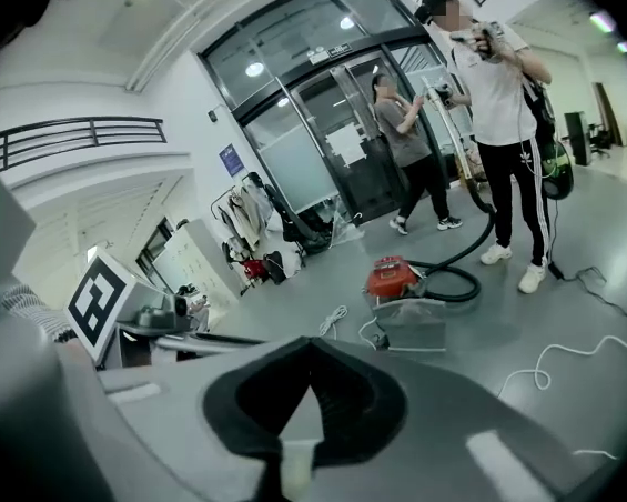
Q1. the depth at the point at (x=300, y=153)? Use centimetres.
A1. about 244.6 centimetres

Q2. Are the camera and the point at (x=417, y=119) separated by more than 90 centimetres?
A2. yes

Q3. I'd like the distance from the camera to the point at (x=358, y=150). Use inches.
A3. about 91.0 inches

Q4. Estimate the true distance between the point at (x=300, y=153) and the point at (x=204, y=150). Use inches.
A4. about 62.8 inches

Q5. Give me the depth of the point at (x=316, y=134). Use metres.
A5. about 2.281 metres

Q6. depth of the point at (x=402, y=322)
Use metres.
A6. about 0.605 metres

